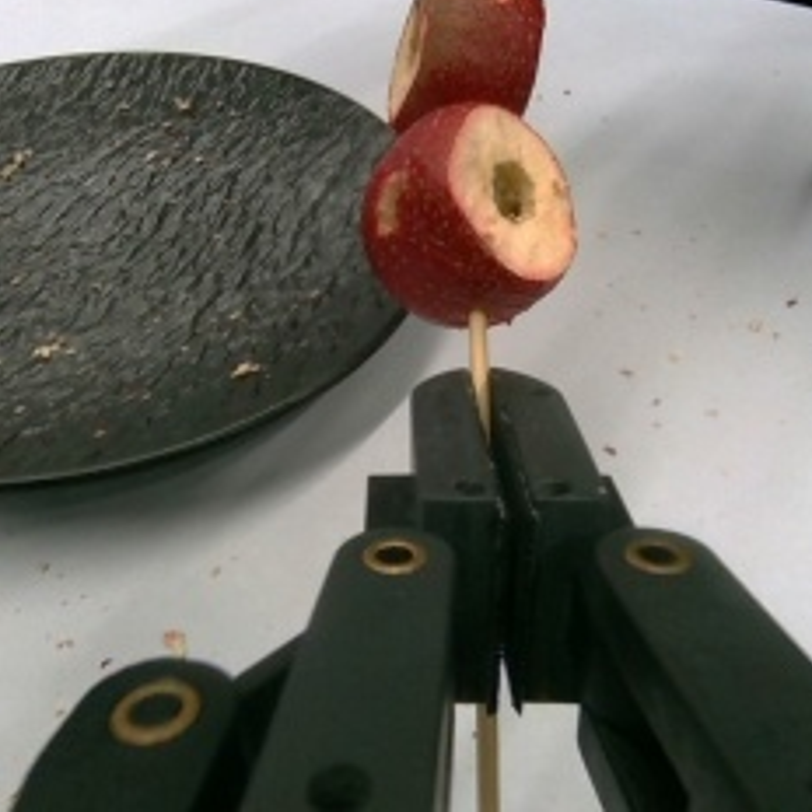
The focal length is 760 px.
Question: How far are the red hollowed fruit slice located at (467, 208) and the black plate located at (85, 292) from each other (m)?
Answer: 0.167

Question: Ignore everything else; how wide is the red hollowed fruit slice located at (467, 208) (m)?
Answer: 0.025

Question: closer one? the black plate / the red hollowed fruit slice located at (467, 208)
Answer: red hollowed fruit slice

Question: What's the z-distance of the wooden skewer located at (481, 400) from the camera (m)?
Answer: 0.099

